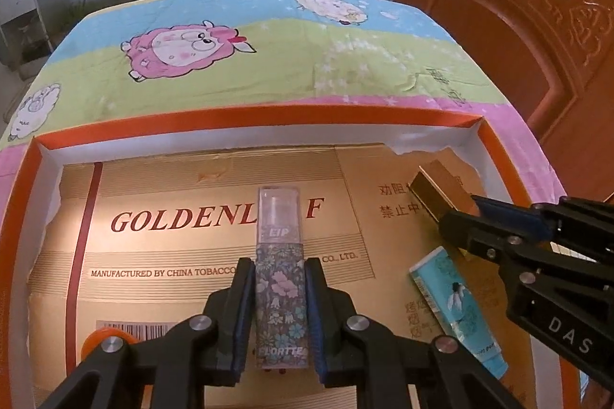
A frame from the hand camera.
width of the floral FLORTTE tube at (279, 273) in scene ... 18 millimeters
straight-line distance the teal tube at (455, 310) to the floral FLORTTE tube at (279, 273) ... 88 millimeters
